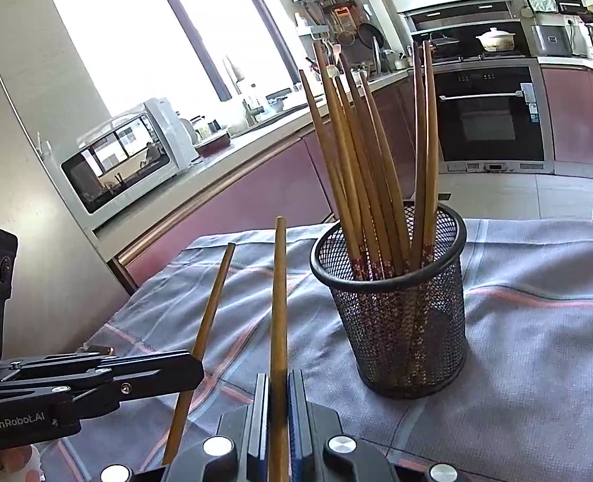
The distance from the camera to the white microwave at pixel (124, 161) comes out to 796 millimeters.
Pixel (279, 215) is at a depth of 986 millimeters.
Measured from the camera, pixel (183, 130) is 957 millimeters away.
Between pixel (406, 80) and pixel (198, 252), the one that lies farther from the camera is pixel (406, 80).
